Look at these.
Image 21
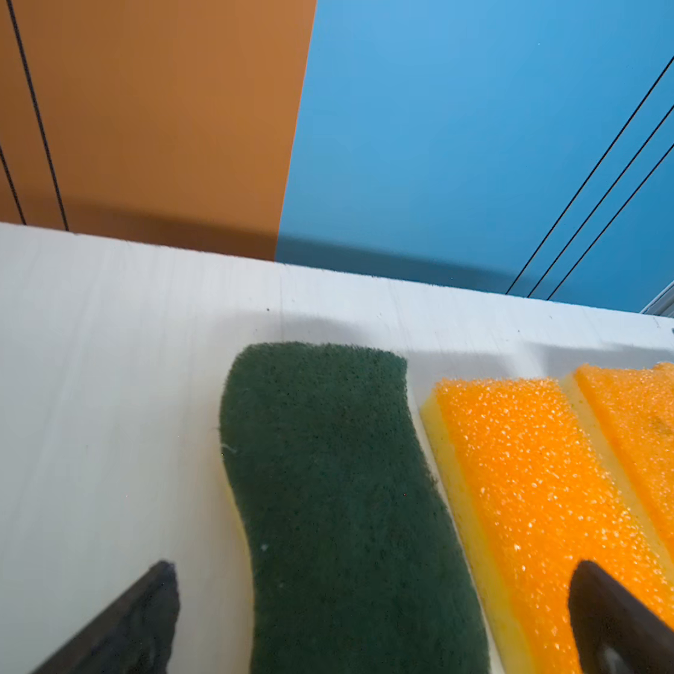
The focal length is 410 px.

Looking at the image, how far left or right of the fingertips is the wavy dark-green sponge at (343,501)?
0.3 inches to the left

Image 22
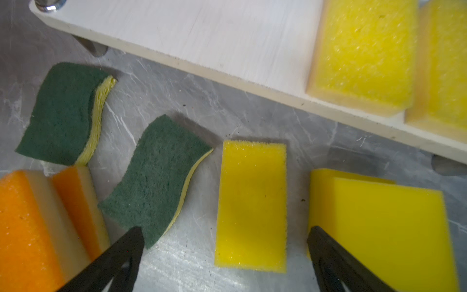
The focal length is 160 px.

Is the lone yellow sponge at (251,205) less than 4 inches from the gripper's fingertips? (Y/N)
Y

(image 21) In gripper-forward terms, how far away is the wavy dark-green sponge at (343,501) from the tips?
1.2 inches

